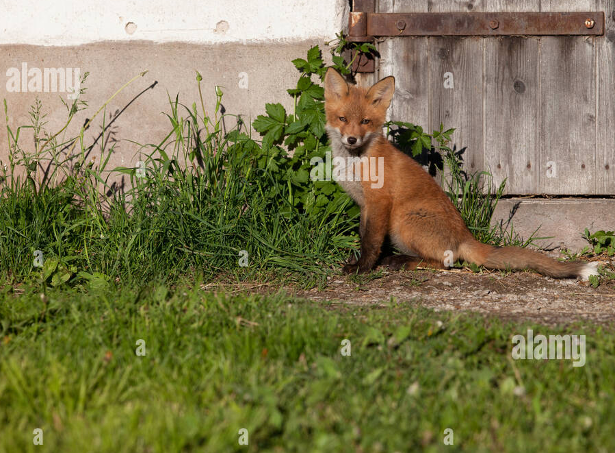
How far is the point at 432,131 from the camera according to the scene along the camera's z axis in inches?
185

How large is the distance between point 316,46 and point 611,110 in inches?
81.9

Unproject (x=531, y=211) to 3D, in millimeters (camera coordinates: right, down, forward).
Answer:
(1570, -105, 4670)

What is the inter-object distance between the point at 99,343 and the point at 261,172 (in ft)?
6.28

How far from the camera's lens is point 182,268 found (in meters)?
3.94

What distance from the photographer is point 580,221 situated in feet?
15.2

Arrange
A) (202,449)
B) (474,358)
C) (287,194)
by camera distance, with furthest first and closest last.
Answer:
(287,194)
(474,358)
(202,449)

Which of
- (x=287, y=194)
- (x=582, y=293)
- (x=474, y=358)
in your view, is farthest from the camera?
(x=287, y=194)

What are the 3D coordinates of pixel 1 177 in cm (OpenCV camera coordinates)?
(-210, -34, 478)

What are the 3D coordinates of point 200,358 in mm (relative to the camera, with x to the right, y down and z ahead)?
(-396, 488, 2556)

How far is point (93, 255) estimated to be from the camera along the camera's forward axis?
394 cm

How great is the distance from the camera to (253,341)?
8.77 feet

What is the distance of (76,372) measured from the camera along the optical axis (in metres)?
2.43

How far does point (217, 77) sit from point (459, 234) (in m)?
1.98

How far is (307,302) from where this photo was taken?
336 centimetres

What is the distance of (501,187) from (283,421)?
3022mm

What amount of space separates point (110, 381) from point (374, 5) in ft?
10.7

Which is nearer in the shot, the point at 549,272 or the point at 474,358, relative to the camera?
the point at 474,358

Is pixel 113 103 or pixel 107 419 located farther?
pixel 113 103

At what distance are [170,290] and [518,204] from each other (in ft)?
8.24

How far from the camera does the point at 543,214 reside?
15.3 feet

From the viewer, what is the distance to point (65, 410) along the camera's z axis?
2.16m

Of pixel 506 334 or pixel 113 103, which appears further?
pixel 113 103
